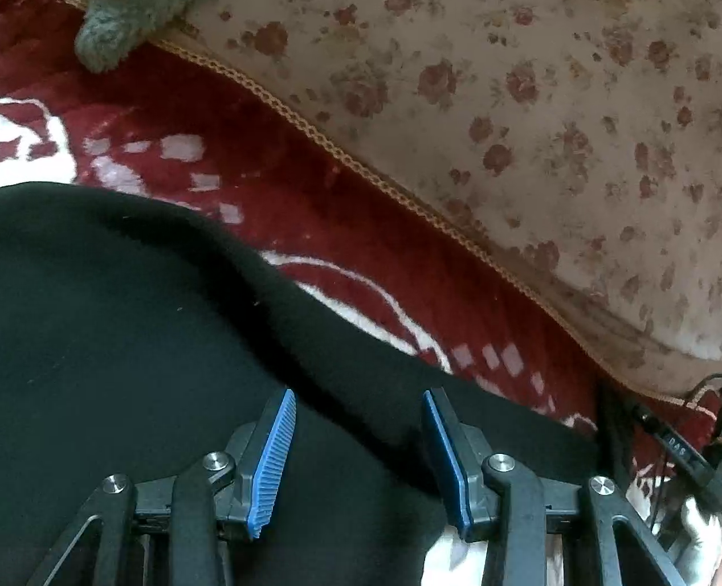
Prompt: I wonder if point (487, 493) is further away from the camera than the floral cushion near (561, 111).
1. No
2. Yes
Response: 1

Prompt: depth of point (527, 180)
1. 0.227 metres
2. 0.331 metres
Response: 1

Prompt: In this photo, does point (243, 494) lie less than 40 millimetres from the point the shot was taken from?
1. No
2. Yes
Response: 1

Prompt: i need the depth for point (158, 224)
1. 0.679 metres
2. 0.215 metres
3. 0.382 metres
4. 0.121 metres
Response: 4

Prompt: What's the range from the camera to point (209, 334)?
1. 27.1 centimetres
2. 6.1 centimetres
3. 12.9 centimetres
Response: 3

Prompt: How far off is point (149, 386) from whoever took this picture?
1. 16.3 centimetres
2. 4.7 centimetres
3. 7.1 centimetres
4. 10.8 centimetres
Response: 4

